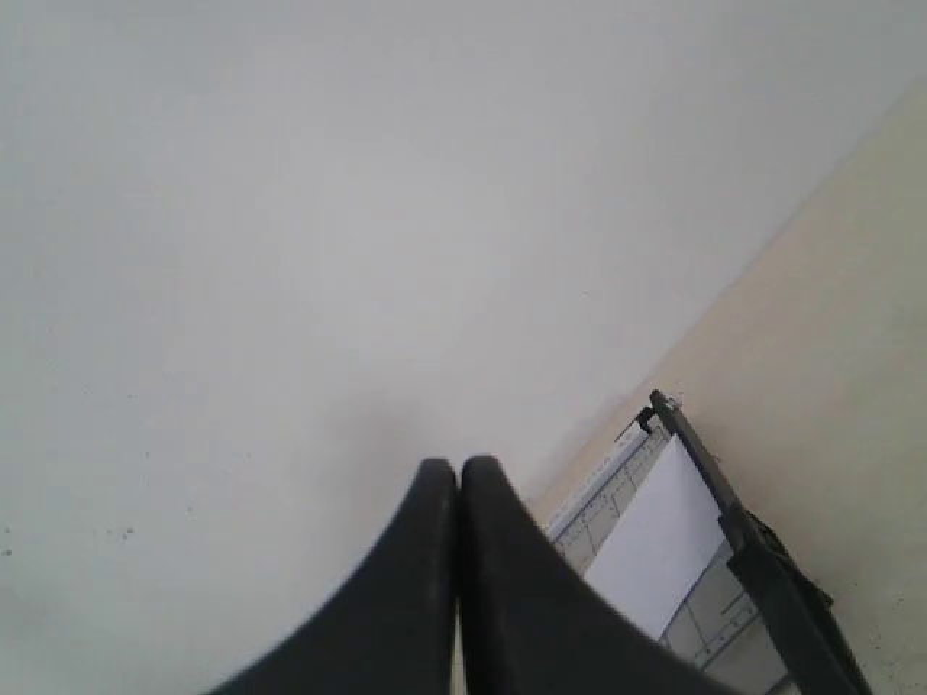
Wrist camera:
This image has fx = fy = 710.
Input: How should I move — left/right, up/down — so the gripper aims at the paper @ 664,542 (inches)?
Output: 5.0 inches to the right; 8.2 inches down
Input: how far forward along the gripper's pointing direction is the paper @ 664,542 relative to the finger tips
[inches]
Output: 10.2 inches
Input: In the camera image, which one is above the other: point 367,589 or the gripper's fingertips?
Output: the gripper's fingertips
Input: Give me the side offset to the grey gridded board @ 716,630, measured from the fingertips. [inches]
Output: 5.1 inches to the right
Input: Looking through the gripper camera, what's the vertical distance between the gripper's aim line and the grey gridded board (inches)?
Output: 7.8 inches down
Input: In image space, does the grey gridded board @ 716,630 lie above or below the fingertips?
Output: below
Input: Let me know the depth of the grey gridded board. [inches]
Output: 14.0 inches
